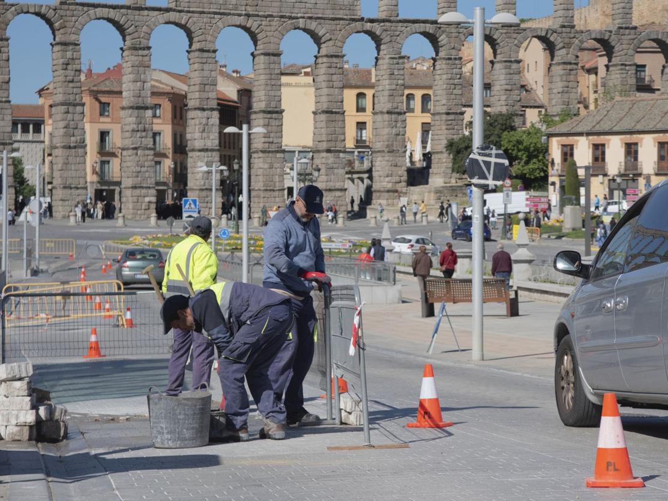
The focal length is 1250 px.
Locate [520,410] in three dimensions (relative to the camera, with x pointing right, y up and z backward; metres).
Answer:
(1.86, -1.59, -12.40)

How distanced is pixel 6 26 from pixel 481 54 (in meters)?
60.2

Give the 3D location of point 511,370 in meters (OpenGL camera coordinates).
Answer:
(2.46, -1.66, -17.27)

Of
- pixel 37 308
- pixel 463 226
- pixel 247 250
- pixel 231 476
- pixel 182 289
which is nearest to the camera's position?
pixel 231 476

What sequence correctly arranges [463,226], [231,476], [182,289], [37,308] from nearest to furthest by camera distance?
1. [231,476]
2. [182,289]
3. [37,308]
4. [463,226]

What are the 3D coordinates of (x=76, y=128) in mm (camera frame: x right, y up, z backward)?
(-15482, 7363, -75087)

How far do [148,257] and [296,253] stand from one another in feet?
97.0

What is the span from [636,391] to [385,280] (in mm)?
22342

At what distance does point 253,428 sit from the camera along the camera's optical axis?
10.7 metres

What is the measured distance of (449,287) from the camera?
2552 cm

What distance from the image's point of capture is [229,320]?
32.0ft

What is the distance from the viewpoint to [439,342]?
71.5ft

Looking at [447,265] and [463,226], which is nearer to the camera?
[447,265]

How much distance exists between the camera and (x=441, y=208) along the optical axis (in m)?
79.8

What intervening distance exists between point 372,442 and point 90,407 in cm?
393

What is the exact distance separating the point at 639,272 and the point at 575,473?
6.01 ft

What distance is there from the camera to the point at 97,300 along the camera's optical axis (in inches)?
707

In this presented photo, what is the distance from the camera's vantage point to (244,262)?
108 ft

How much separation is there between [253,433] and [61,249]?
160ft

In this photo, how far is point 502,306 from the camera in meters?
29.7

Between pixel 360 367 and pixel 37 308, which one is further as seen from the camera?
pixel 37 308

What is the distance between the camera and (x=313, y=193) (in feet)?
33.9
